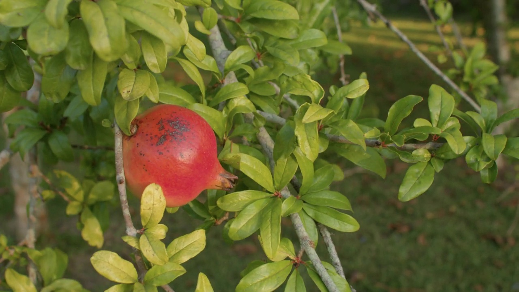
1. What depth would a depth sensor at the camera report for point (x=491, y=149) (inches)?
about 22.4 inches
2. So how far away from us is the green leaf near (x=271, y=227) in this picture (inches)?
about 21.3 inches
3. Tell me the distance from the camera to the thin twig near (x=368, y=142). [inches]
about 23.3 inches
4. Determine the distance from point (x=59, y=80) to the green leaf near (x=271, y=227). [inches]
about 7.7 inches
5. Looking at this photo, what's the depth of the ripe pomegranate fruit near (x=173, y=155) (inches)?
about 20.7 inches
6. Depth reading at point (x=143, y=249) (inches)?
about 20.0 inches
